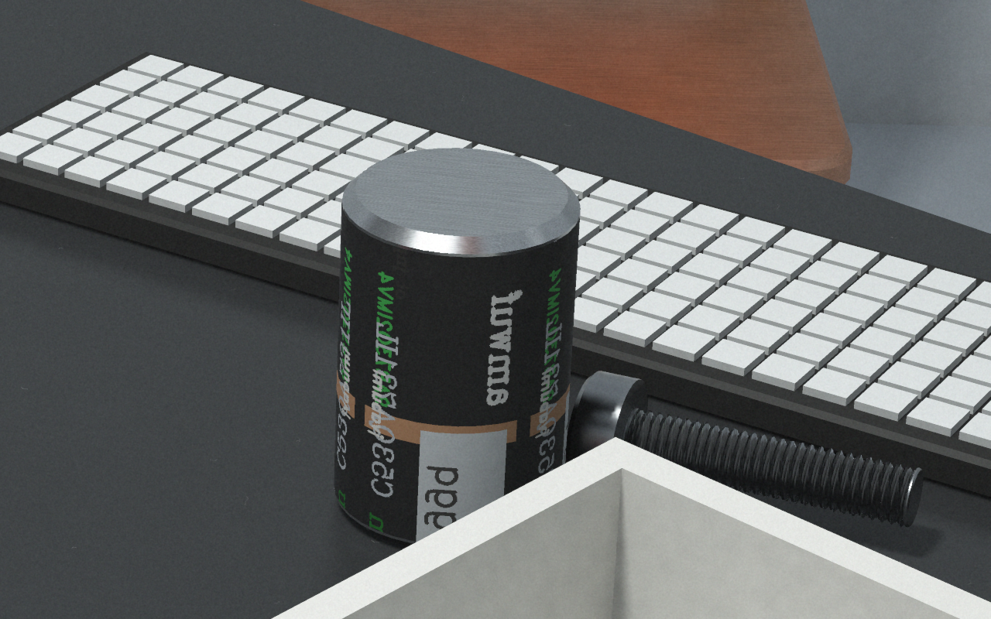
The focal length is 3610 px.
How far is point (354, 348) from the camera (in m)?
1.121
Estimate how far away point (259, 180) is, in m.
1.344
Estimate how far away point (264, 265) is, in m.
1.300
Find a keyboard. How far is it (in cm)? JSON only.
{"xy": [641, 266], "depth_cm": 129.2}
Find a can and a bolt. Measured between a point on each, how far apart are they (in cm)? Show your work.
Can: at (451, 336), depth ≈ 110.0 cm
Bolt: at (742, 455), depth ≈ 115.5 cm
Offset across the image ≈ 10.0 cm
Depth offset = 115.5 - 110.0 = 5.5 cm
Distance = sqrt(offset across the image^2 + depth offset^2) = sqrt(10.0^2 + 5.5^2) = 11.4 cm
